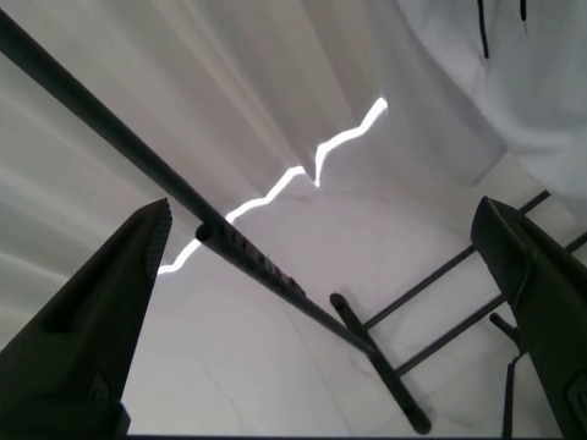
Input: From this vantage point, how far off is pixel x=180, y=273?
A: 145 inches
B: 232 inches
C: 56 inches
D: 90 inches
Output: C: 56 inches
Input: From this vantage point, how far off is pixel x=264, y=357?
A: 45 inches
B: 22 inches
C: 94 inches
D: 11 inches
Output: A: 45 inches
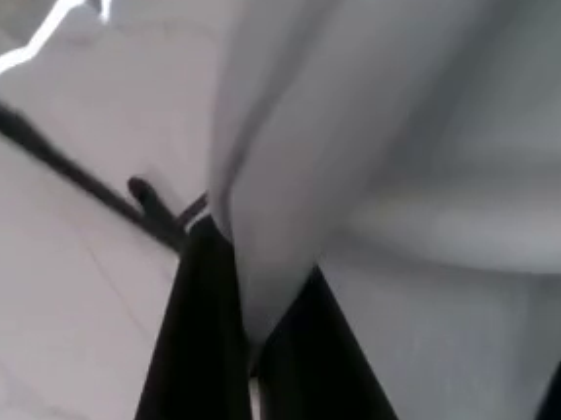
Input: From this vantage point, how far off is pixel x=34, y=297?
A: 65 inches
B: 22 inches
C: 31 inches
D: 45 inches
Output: D: 45 inches
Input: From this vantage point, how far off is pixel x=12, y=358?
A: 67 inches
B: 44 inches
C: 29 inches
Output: B: 44 inches
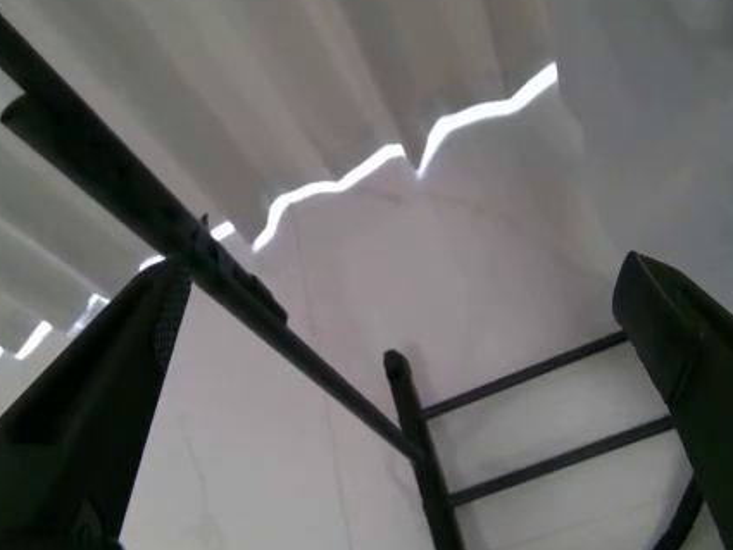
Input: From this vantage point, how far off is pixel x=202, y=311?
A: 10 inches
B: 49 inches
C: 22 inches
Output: B: 49 inches
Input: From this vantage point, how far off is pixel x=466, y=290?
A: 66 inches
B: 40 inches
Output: B: 40 inches
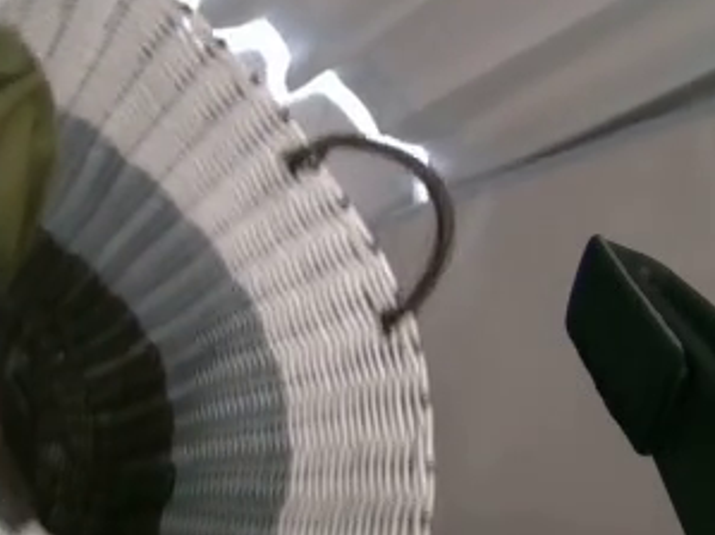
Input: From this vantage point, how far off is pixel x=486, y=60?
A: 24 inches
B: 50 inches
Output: B: 50 inches
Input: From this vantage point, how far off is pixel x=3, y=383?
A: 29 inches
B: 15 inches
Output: A: 29 inches
